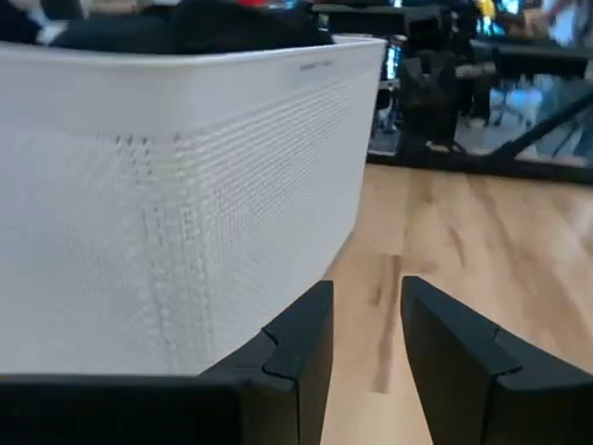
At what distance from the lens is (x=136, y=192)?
0.528ft

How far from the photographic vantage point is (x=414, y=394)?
28.7 cm

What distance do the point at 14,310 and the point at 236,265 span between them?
12.1 cm

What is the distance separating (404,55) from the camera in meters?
0.534

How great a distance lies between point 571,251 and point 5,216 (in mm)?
548

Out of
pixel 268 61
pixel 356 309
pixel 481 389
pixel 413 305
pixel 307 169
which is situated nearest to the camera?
pixel 481 389

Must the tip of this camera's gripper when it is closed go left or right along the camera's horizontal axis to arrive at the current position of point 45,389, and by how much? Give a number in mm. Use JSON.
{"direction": "left", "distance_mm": 43}

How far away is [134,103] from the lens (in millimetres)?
141

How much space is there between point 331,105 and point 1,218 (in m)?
0.207

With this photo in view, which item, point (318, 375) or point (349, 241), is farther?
point (349, 241)

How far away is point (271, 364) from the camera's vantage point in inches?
2.40

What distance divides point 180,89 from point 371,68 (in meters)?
0.270

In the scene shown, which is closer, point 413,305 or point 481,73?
point 413,305

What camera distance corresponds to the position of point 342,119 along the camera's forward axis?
1.093 ft

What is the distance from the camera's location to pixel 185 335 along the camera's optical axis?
202 mm

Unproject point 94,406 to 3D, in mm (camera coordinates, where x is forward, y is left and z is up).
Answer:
(36, 17, -16)

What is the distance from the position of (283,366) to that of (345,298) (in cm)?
33.8

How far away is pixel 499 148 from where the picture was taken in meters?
0.733

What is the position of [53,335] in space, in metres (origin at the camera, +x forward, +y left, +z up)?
(0.228, 0.131, -0.061)

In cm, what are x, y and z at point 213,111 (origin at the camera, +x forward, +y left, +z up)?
(16.2, 3.2, 4.4)

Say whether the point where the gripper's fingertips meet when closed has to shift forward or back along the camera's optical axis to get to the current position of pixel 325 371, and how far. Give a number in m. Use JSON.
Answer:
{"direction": "back", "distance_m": 0.026}

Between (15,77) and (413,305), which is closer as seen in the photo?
(413,305)

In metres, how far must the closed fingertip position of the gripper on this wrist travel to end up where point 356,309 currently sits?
0.277

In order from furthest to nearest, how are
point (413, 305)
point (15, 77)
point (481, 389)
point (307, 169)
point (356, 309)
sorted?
point (356, 309) > point (307, 169) > point (15, 77) > point (413, 305) > point (481, 389)

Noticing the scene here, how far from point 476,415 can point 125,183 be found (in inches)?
5.65

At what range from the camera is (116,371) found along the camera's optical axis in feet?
0.742

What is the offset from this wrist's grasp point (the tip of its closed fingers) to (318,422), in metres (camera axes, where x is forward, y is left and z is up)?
(-0.035, 0.017, -0.017)
